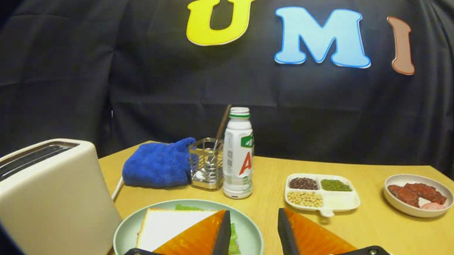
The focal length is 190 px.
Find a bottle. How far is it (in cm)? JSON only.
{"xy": [238, 152], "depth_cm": 35.5}
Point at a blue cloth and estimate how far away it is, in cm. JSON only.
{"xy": [159, 163], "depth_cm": 40.1}
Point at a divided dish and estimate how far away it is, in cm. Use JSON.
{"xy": [336, 201], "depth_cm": 34.0}
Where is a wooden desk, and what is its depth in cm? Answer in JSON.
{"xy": [389, 245], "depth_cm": 19.9}
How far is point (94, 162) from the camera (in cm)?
16.8
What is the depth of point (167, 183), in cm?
38.2
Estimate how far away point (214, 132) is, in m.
0.721
